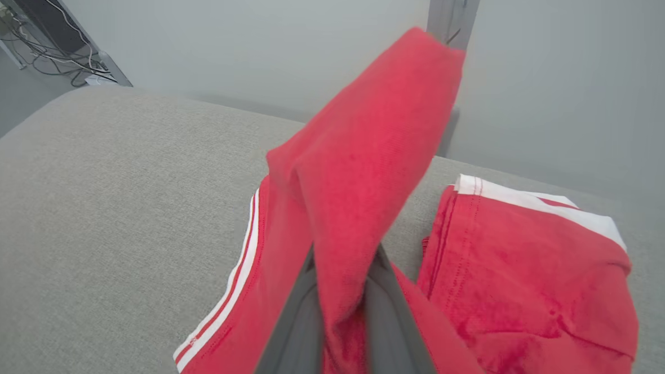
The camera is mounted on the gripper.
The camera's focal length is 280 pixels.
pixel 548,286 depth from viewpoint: 16.7 cm
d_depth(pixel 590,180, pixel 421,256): 27.6 cm
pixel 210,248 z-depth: 27.1 cm
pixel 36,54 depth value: 118.8 cm
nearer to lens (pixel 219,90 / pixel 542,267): pixel 542,267
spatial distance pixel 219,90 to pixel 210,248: 62.1 cm
